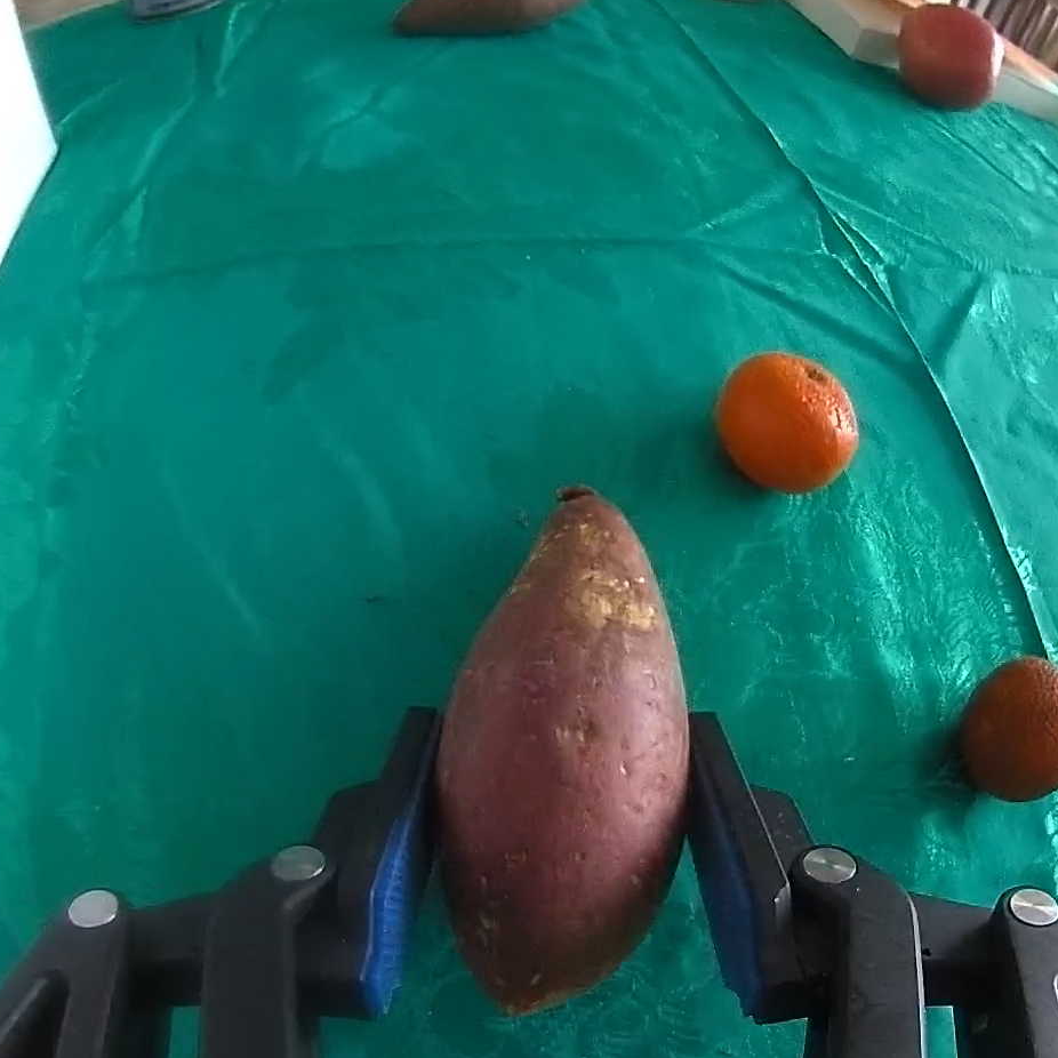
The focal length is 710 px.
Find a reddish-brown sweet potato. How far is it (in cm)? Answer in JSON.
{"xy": [563, 743], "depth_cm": 8.8}
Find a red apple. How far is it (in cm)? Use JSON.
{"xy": [951, 57], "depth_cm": 26.4}
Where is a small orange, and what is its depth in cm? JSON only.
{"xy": [785, 418], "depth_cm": 14.4}
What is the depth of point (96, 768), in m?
0.11
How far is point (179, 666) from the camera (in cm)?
12.6
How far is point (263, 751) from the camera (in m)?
0.12
